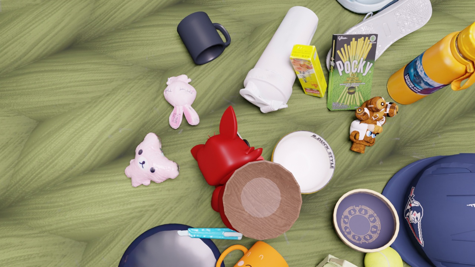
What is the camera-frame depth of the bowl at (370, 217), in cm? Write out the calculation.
Edges: (332, 220), (399, 220)
Actual size parallel to the image plane ~ 12.4 cm
Size in pixels = 399 - 332 = 67 px
Focal length ~ 340 px
Depth = focal length * actual size / size in pixels = 340 * 12.4 / 67 = 62.9 cm
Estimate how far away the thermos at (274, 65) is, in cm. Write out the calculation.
Edges: (299, 6), (260, 110)
Actual size parallel to the image plane ~ 22.4 cm
Size in pixels = sqrt((299 - 260)**2 + (110 - 6)**2) = 111 px
Depth = focal length * actual size / size in pixels = 340 * 22.4 / 111 = 68.6 cm
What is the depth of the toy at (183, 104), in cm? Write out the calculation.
Edges: (182, 74), (192, 125)
Actual size parallel to the image plane ~ 10.3 cm
Size in pixels = sqrt((192 - 182)**2 + (125 - 74)**2) = 52 px
Depth = focal length * actual size / size in pixels = 340 * 10.3 / 52 = 67.3 cm
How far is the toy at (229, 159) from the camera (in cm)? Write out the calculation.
Edges: (229, 106), (236, 230)
Actual size parallel to the image plane ~ 22.1 cm
Size in pixels = sqrt((236 - 229)**2 + (230 - 106)**2) = 124 px
Depth = focal length * actual size / size in pixels = 340 * 22.1 / 124 = 60.6 cm
